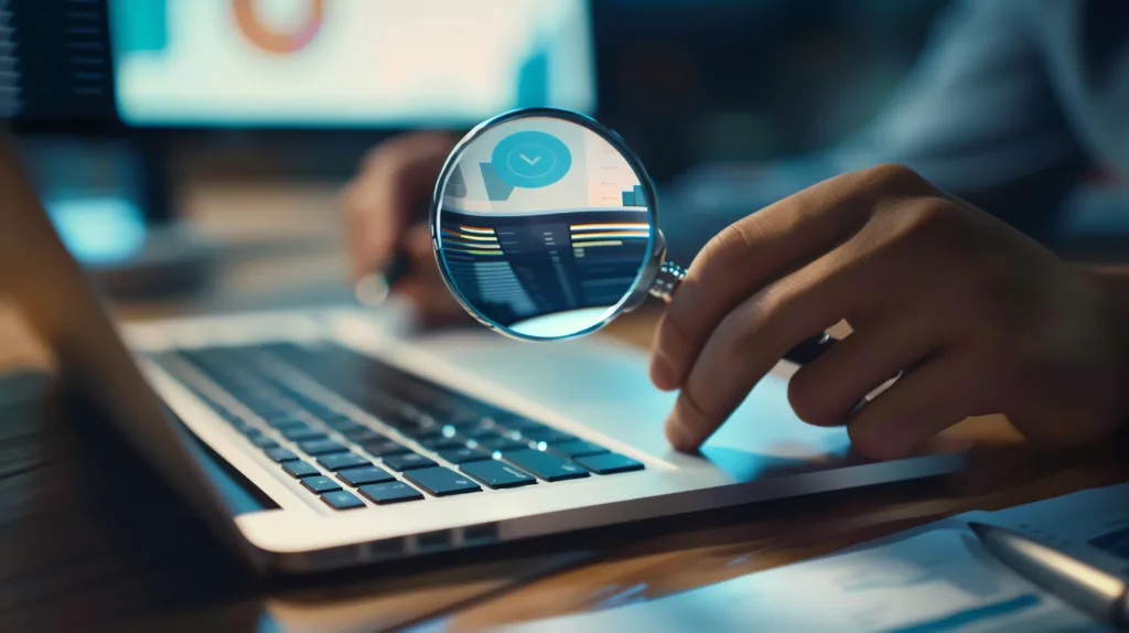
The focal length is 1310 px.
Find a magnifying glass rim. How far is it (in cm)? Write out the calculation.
Location: (631, 161)
Edge pixels: (449, 157), (656, 272)
Size in pixels = sqrt((656 - 449)^2 + (272 - 157)^2) = 237 px
Real size ≈ 7.0 cm
Depth = focal length * real size / size in pixels = 1310 * 7.0 / 237 = 38.7 cm
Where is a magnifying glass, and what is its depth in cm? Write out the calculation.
Location: (552, 227)
Edge pixels: (443, 169), (809, 358)
Size in pixels = sqrt((809 - 443)^2 + (358 - 169)^2) = 412 px
Real size ≈ 12.2 cm
Depth = focal length * real size / size in pixels = 1310 * 12.2 / 412 = 38.8 cm
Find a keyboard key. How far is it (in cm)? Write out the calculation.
Location: (545, 465)
Edge pixels: (502, 453), (587, 475)
Size in pixels = sqrt((587 - 502)^2 + (475 - 453)^2) = 88 px
Real size ≈ 2.5 cm
Depth = focal length * real size / size in pixels = 1310 * 2.5 / 88 = 37.2 cm
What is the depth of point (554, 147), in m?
0.382
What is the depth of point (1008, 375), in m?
0.390
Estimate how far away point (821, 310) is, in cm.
38.0
